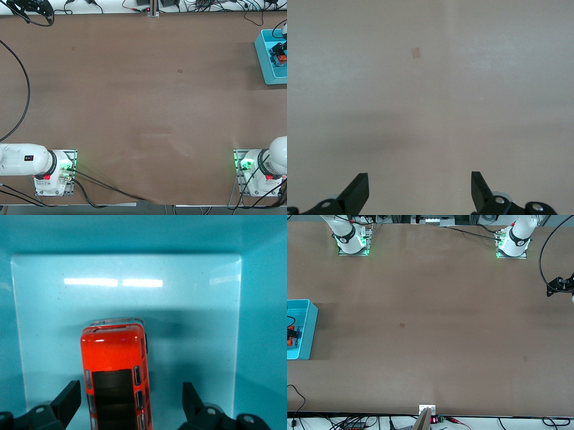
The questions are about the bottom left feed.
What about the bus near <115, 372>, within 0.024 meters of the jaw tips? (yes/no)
no
